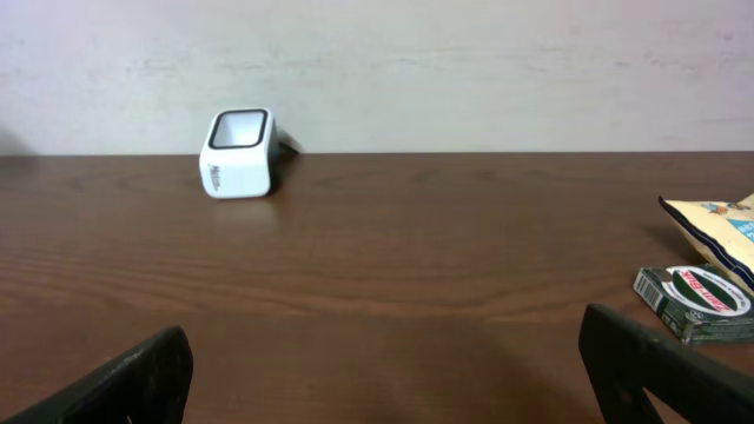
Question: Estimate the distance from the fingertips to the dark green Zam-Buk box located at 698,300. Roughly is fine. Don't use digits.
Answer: three hundred fifteen millimetres

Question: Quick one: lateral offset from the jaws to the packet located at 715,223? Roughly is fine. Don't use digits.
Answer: right by three hundred millimetres

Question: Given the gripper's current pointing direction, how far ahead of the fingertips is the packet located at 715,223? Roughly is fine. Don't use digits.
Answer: two hundred thirty millimetres

